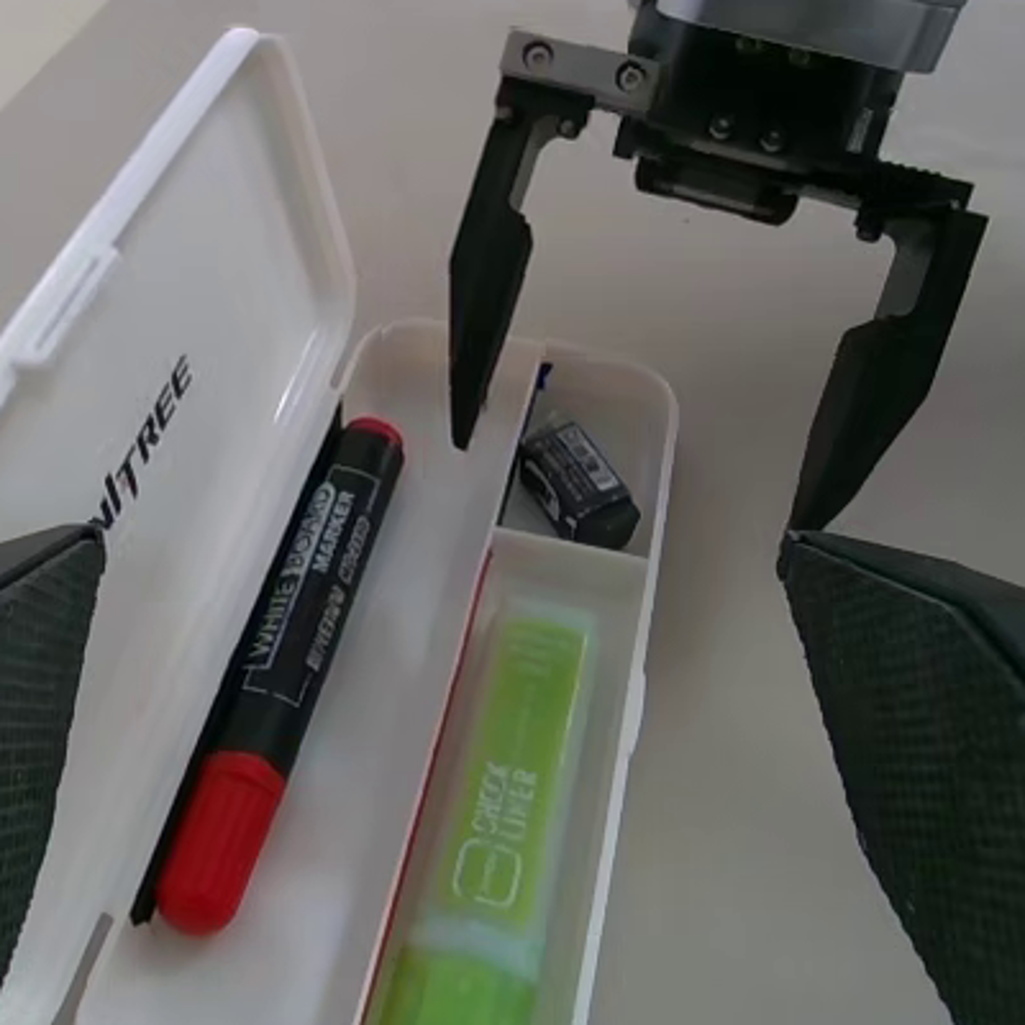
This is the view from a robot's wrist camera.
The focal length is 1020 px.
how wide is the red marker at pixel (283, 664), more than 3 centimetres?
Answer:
Nope
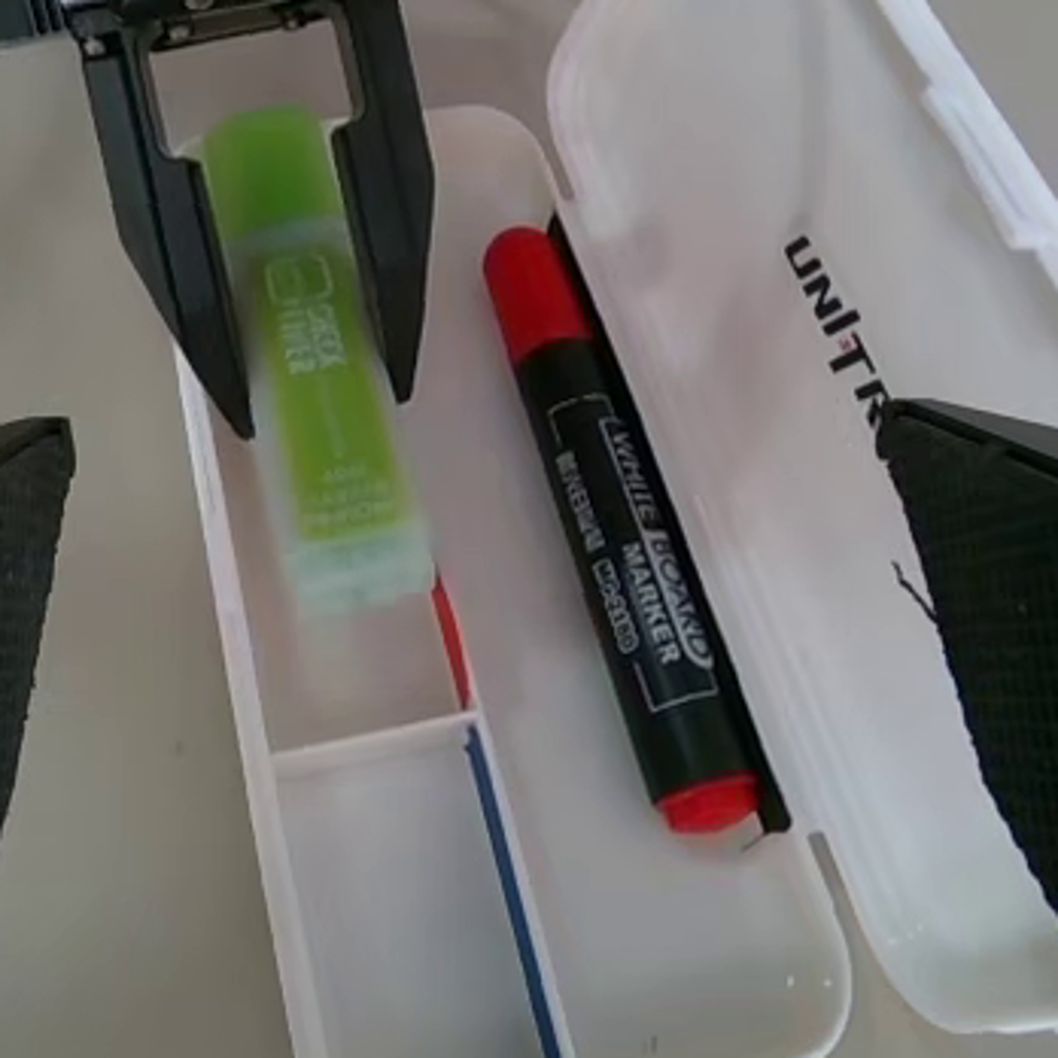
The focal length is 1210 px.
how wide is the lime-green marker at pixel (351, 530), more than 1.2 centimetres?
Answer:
Yep
